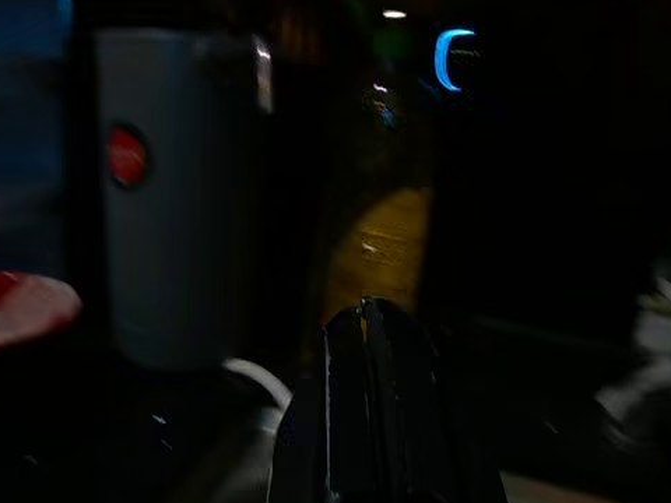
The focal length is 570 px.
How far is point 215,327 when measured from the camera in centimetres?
42.3

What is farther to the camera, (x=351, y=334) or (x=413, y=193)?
(x=413, y=193)

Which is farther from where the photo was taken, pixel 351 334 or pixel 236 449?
pixel 236 449

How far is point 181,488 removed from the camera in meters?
0.327

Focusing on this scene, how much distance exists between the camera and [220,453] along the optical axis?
36.7cm

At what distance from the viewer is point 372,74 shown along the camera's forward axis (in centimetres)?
38.3

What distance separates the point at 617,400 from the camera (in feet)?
1.161

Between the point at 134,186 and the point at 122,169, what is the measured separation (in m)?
0.014

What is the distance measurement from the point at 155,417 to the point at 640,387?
30.5 cm

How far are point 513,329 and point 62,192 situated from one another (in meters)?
0.398

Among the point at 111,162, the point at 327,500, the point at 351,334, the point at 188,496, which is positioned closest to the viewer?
the point at 327,500

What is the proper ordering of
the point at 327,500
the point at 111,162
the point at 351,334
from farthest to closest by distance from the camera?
the point at 111,162, the point at 351,334, the point at 327,500

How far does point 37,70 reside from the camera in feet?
1.357

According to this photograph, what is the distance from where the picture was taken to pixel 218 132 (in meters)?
0.376

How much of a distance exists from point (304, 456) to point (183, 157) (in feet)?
1.076

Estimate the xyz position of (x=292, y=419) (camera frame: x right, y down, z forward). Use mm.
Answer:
(-6, 23, 79)

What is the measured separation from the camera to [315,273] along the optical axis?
441mm

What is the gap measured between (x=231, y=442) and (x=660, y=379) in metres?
0.272

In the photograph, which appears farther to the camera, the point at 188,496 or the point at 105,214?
the point at 105,214

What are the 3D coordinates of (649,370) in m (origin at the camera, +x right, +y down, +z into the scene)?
(0.193, 0.073, 0.356)

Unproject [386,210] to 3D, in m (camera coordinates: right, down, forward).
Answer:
(0.037, -0.031, 0.407)

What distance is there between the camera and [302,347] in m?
0.463

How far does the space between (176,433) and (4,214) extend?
20.7 cm
